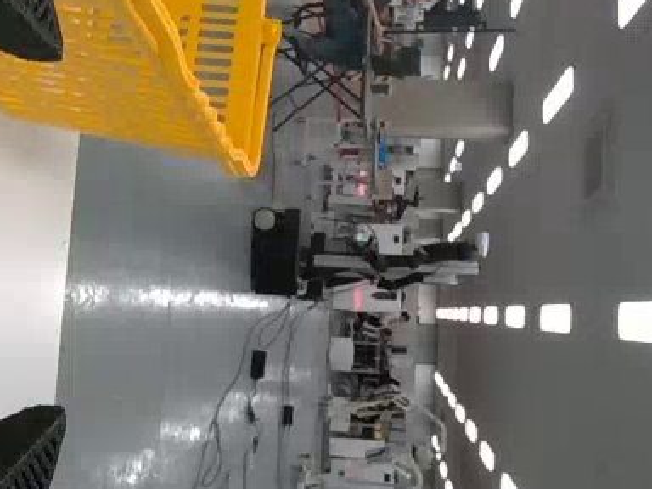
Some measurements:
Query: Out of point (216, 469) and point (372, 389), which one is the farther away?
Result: Point (372, 389).
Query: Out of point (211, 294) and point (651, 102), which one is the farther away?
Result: Point (651, 102).
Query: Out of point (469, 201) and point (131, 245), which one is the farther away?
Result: Point (469, 201).
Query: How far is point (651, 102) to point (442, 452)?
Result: 514 cm.
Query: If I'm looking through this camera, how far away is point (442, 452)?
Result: 813 cm.
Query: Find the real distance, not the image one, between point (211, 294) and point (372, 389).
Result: 478 cm.
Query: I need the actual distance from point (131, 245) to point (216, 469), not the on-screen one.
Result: 187 cm.
